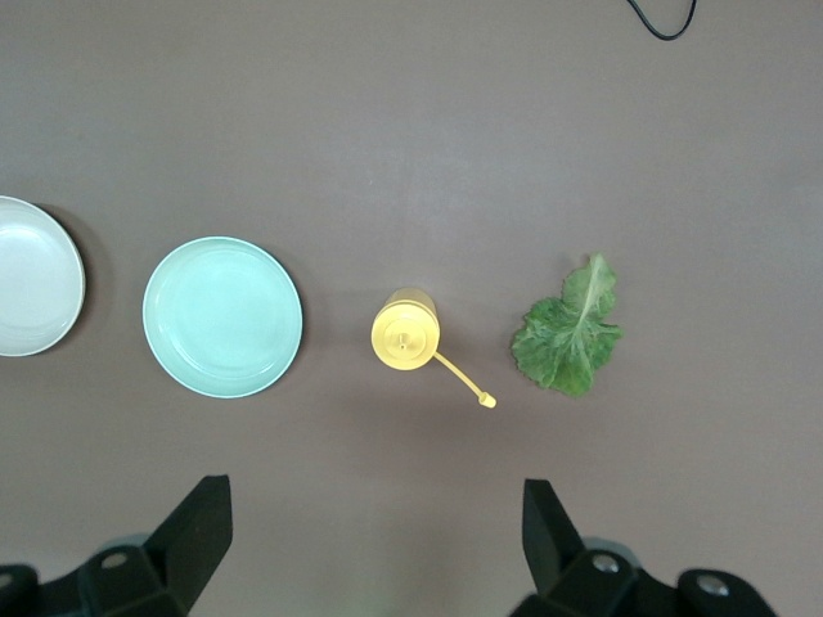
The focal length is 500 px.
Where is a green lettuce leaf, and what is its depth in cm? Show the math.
Location: (563, 341)
Edge pixels: (536, 384), (611, 270)
Span in the image = sqrt((611 - 536)**2 + (384 - 270)**2) = 136 px
True span ~ 16.4 cm
Depth = focal length * true span / span in the image = 500 * 16.4 / 136 = 60.3 cm
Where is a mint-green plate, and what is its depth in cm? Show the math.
Location: (221, 302)
Edge pixels: (222, 237), (222, 397)
Span in the image = 397 - 237 = 160 px
True span ~ 19.9 cm
Depth = focal length * true span / span in the image = 500 * 19.9 / 160 = 62.2 cm
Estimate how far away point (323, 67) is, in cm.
58.2
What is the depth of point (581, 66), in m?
0.57
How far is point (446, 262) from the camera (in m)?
0.60
